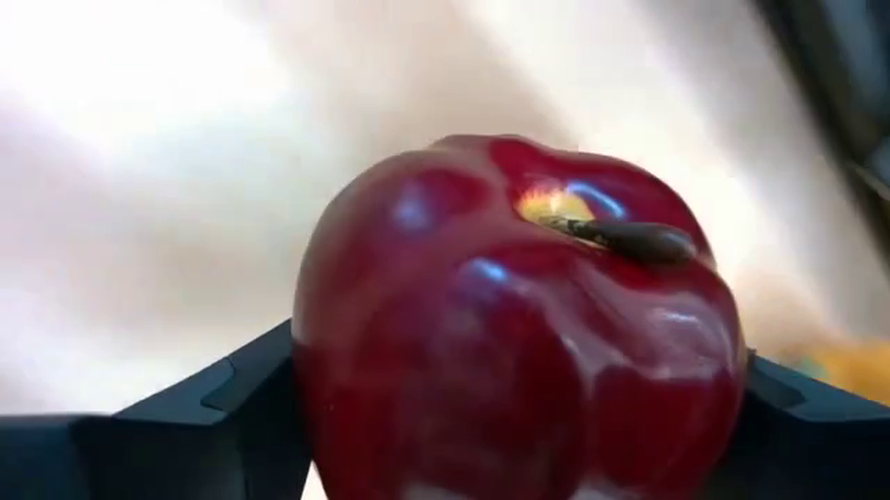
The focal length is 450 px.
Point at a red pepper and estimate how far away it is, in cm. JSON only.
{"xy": [520, 352], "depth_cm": 5.5}
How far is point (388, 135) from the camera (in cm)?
11.6
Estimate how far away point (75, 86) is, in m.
0.104
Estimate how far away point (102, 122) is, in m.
0.107
